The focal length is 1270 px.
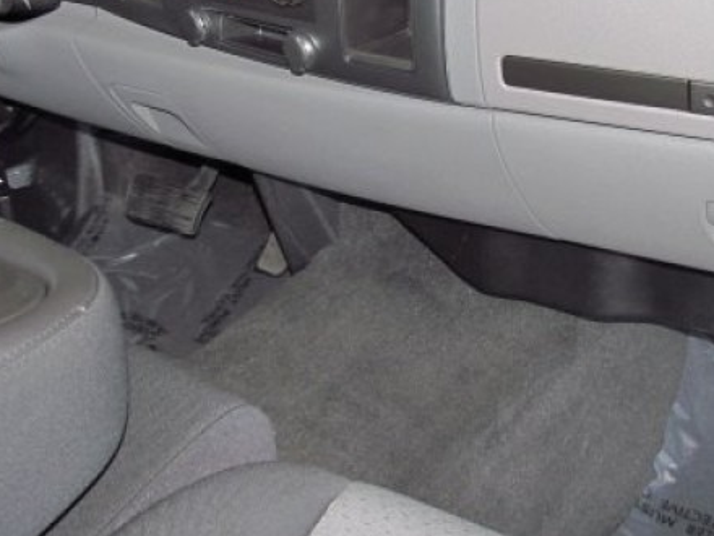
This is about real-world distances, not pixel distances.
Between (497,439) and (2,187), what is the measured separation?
4.59 feet

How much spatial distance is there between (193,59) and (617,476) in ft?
3.29

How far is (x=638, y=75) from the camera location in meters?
1.52

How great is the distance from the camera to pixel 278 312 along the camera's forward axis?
249cm

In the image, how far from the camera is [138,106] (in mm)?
2255

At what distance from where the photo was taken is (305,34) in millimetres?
1778

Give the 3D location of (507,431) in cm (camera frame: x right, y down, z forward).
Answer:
(25, 27, 215)

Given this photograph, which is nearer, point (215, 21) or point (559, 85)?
point (559, 85)

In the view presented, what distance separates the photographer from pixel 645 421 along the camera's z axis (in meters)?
2.25

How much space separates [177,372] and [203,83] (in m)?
0.69

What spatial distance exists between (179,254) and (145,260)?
80 millimetres

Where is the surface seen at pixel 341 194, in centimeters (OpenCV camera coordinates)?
(-3, -13, 229)

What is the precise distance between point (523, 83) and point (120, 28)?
2.60 ft

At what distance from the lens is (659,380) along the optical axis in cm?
228

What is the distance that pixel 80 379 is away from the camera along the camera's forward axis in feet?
3.89

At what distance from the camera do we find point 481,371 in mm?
2285

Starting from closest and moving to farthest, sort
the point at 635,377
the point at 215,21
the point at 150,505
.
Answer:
the point at 150,505 < the point at 215,21 < the point at 635,377

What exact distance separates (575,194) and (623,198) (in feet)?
0.25

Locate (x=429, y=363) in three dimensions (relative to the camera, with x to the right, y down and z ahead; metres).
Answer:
(0.13, 0.17, 2.33)

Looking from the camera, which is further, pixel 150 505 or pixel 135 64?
pixel 135 64

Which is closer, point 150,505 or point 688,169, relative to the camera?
point 150,505

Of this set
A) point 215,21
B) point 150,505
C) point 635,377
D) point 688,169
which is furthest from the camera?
point 635,377

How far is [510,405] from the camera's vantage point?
2195 mm
